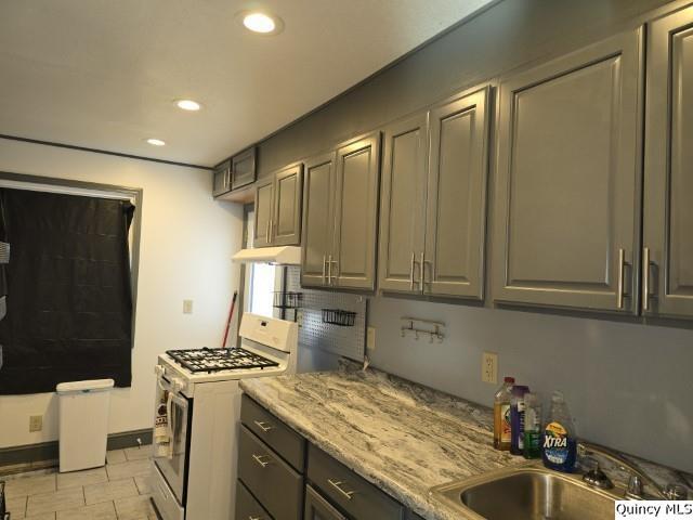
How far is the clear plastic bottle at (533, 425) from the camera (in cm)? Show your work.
Endpoints: (532, 392), (531, 458)
Physical size ≈ 21.4 cm
Apparent size = √((532 − 531)² + (458 − 392)²) = 66 px
Focal length ≈ 450 px
Depth = focal length × physical size ÷ apparent size = 450 × 21.4 ÷ 66 = 145.9 cm
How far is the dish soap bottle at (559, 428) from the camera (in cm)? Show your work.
Endpoints: (559, 392), (559, 471)
Physical size ≈ 23.8 cm
Apparent size = 471 − 392 = 79 px
Depth = focal length × physical size ÷ apparent size = 450 × 23.8 ÷ 79 = 135.6 cm
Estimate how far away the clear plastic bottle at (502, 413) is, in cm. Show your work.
Endpoints: (506, 376), (500, 450)
Physical size ≈ 25.1 cm
Apparent size = √((506 − 500)² + (450 − 376)²) = 74 px
Depth = focal length × physical size ÷ apparent size = 450 × 25.1 ÷ 74 = 152.6 cm
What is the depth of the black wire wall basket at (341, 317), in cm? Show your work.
Endpoints: (321, 314), (356, 320)
Physical size ≈ 21.0 cm
Apparent size = √((356 − 321)² + (320 − 314)²) = 36 px
Depth = focal length × physical size ÷ apparent size = 450 × 21.0 ÷ 36 = 262.5 cm
